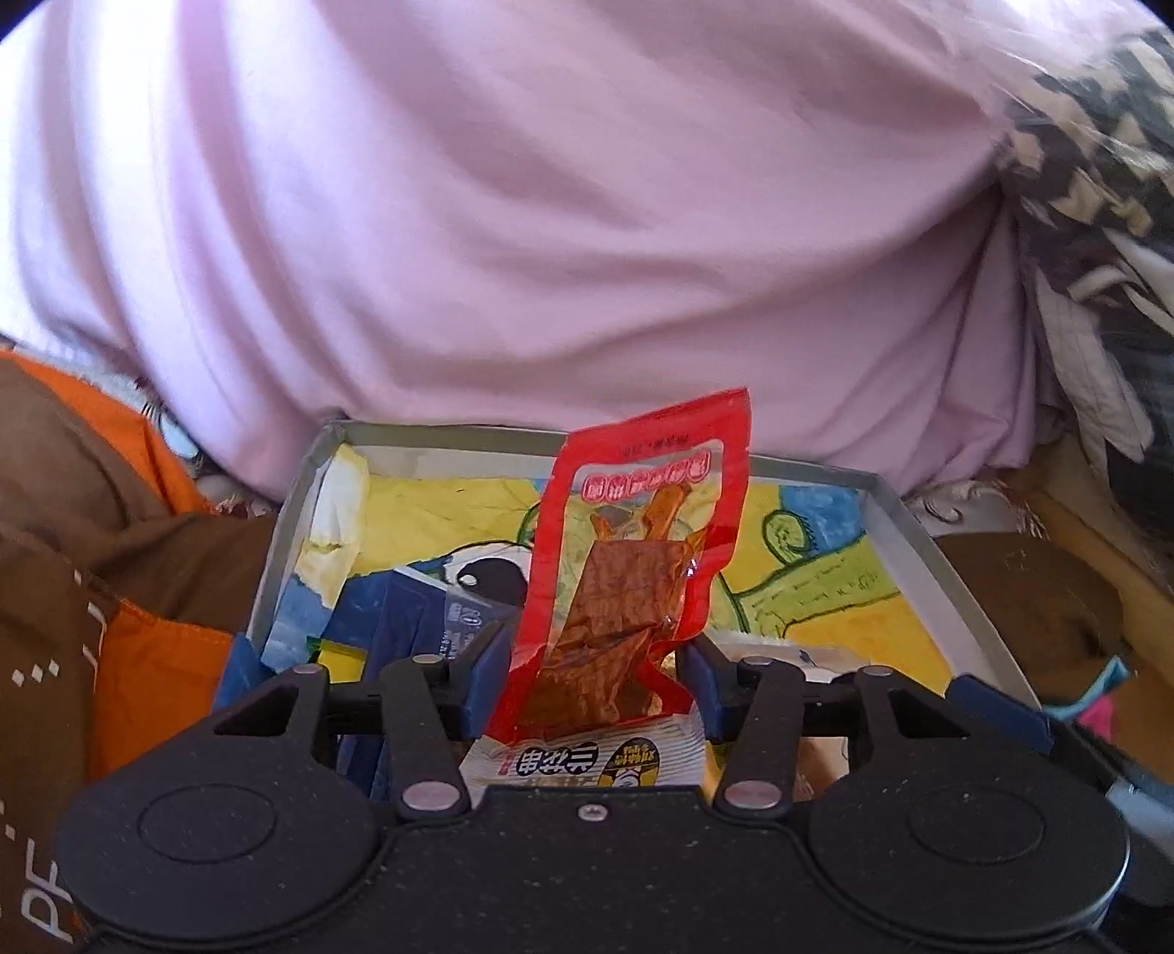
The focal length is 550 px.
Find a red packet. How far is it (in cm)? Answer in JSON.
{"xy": [642, 498], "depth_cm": 14.4}
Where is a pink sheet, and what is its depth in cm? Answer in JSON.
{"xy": [569, 213], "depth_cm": 24.9}
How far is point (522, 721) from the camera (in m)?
0.126
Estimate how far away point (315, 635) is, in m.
0.184
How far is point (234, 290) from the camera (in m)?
0.213
